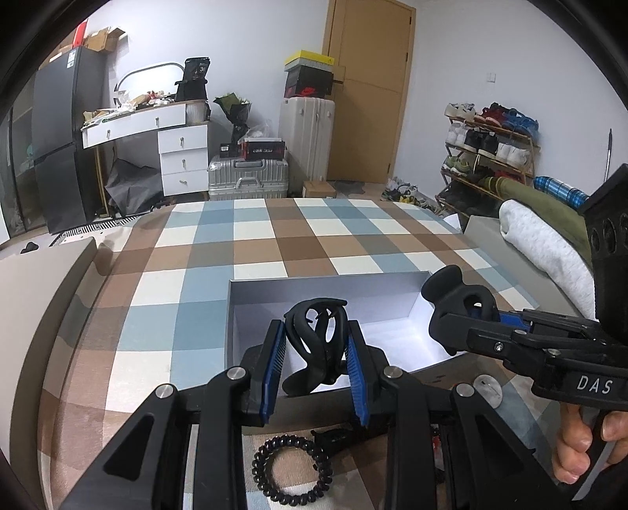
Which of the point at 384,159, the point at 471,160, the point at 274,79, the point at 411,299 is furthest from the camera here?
the point at 384,159

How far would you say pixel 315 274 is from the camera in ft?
0.983

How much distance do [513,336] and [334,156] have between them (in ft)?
7.353

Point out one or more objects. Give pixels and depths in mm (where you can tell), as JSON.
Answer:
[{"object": "round badge", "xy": [487, 387], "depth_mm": 174}, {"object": "grey ledge", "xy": [35, 283]}, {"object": "open grey box", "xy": [259, 286], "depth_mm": 178}, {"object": "black spiral hair tie", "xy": [293, 469]}]

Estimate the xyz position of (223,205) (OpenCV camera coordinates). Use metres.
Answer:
(-0.182, -0.126, 0.452)

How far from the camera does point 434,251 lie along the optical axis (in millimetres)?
391

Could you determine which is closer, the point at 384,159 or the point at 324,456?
the point at 324,456

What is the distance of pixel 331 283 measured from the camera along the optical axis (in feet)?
0.635

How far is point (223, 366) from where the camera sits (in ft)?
0.592

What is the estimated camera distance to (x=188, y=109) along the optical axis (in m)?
1.115

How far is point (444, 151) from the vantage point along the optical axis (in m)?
1.626

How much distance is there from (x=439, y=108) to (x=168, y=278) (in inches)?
89.02

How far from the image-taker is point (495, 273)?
362 mm

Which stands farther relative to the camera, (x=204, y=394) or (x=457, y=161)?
(x=457, y=161)

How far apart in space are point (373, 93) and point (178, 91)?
5.441 ft

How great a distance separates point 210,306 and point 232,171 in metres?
1.222

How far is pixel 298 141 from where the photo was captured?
142.8 cm

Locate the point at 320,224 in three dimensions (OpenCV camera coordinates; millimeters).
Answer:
(11, -76, 419)
